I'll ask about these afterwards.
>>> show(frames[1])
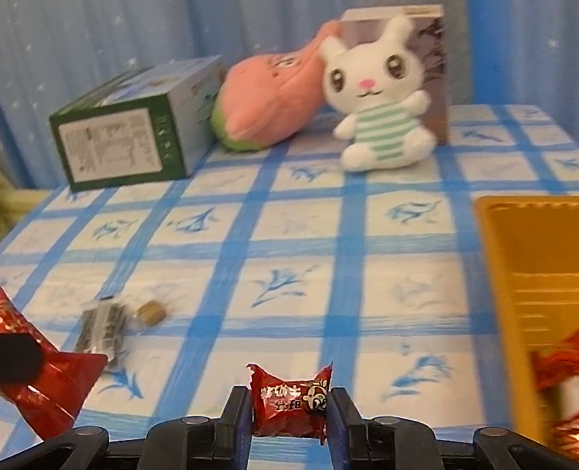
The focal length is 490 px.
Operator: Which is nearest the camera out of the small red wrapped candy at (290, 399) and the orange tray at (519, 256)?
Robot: the small red wrapped candy
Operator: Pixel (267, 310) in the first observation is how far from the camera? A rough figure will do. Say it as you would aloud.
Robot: forty-two centimetres
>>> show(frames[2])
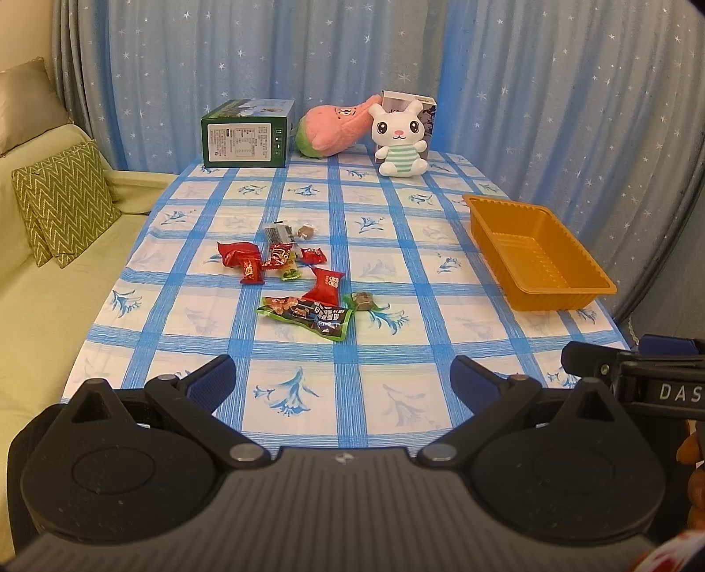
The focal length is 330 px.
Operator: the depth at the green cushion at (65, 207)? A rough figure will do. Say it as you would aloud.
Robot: eighty-two centimetres
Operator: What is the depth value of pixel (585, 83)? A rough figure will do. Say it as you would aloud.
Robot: seventy-two centimetres
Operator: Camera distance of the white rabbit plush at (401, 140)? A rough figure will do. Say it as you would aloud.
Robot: seventy centimetres
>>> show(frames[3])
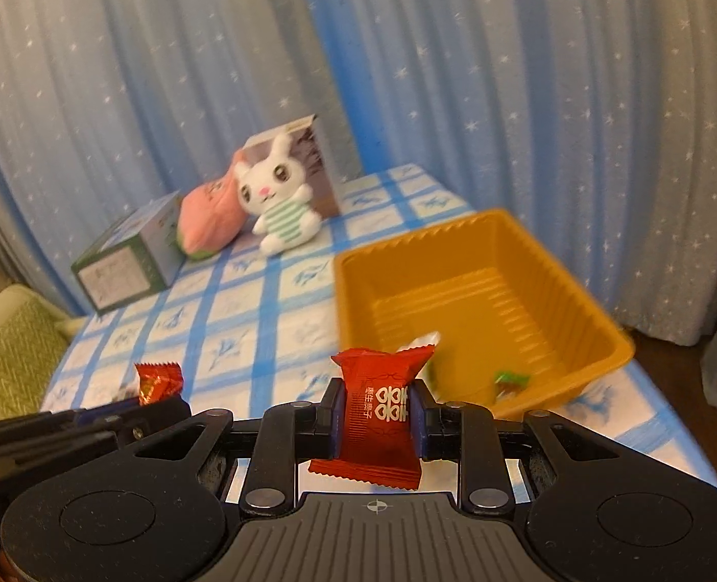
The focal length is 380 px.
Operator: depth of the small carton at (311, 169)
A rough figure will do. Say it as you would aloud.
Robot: sixty-six centimetres
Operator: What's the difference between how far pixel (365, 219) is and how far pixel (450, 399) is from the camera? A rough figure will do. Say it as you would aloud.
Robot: thirty-four centimetres
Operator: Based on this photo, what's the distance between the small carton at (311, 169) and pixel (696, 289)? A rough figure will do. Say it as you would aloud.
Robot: one hundred twenty-one centimetres
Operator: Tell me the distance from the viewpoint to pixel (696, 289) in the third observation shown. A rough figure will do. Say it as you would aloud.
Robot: eighty-seven centimetres
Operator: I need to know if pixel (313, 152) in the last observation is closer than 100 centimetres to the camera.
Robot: yes
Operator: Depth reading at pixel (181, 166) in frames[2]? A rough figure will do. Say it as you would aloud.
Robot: one hundred nineteen centimetres
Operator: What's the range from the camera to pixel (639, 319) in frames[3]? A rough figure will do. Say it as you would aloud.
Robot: one hundred nine centimetres
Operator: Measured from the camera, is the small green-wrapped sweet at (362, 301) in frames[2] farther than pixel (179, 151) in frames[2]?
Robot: no
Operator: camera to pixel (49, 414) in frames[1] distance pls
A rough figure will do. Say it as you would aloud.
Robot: eighteen centimetres
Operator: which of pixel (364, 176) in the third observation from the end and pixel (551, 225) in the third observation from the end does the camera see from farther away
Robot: pixel (364, 176) in the third observation from the end
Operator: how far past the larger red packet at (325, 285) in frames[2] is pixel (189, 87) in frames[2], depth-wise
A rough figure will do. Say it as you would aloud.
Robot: fifty-three centimetres
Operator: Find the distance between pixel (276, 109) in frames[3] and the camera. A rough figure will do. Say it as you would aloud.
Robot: seventy-seven centimetres
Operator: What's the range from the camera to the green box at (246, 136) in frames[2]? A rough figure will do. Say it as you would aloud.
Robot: sixty-seven centimetres
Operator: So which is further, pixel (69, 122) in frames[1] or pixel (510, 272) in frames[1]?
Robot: pixel (69, 122) in frames[1]
